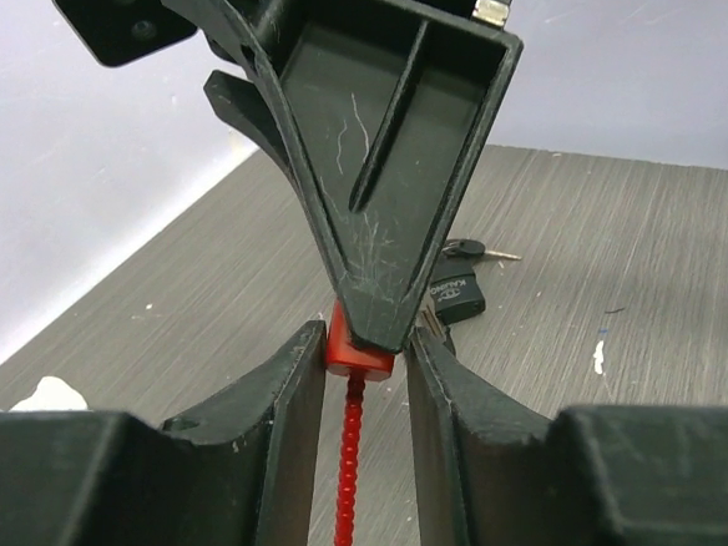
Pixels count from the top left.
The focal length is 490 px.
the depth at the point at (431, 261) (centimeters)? around 12.1 centimetres
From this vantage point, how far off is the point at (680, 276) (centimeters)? around 41.4 centimetres
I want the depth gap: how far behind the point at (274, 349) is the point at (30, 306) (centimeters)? around 10.9 centimetres
